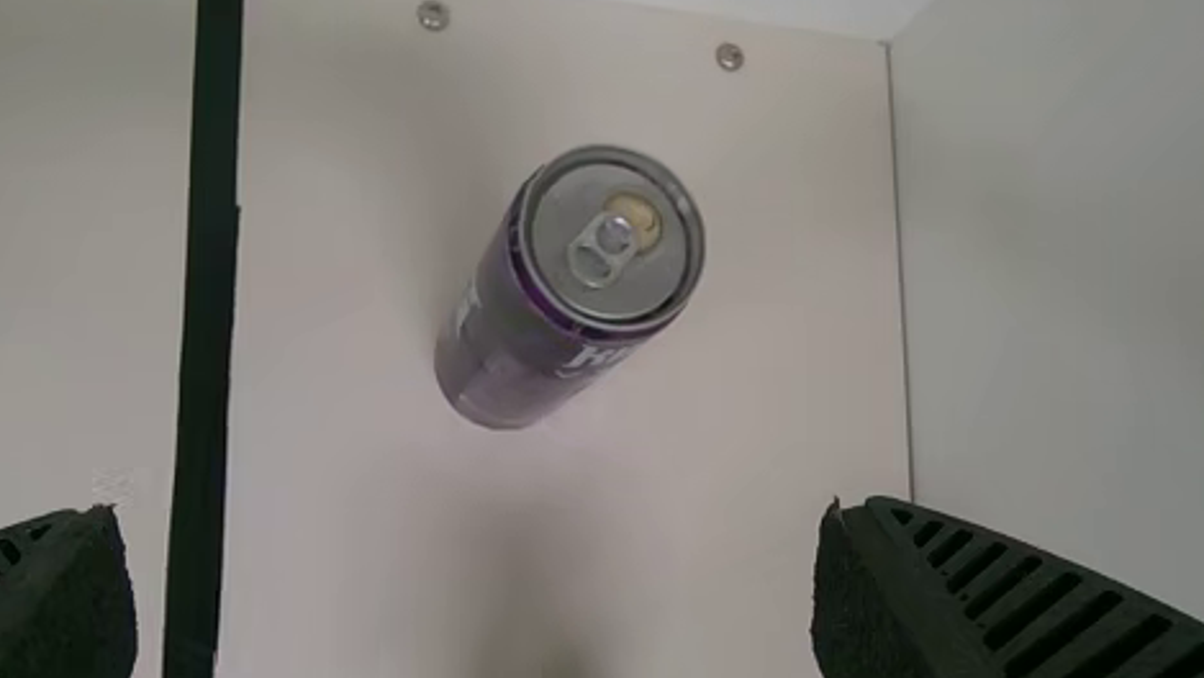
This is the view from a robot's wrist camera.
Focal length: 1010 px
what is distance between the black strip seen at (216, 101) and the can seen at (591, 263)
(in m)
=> 0.219 m.
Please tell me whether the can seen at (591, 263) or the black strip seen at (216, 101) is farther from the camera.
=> The black strip.
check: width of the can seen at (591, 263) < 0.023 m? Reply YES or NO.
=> NO.
